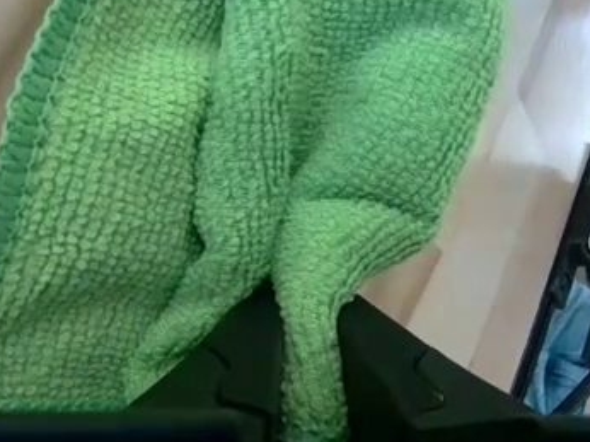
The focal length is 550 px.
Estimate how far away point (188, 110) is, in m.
0.102
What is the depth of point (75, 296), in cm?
9.6
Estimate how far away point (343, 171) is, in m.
0.102
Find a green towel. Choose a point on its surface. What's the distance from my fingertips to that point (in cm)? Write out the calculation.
Where the fingertips would meet: pixel (308, 304), depth ~ 11.0 cm
Green towel: pixel (258, 75), depth ~ 9.9 cm
Ahead = object depth - fingertip depth = 9.9 - 11.0 = -1.1 cm
Right of the fingertips ~ -1.0 cm
Down from the fingertips ~ -4.3 cm
Straight-line distance = sqrt(ahead**2 + right**2 + down**2) = sqrt((-1.1)**2 + (-1.0)**2 + (-4.3)**2) = 4.5 cm
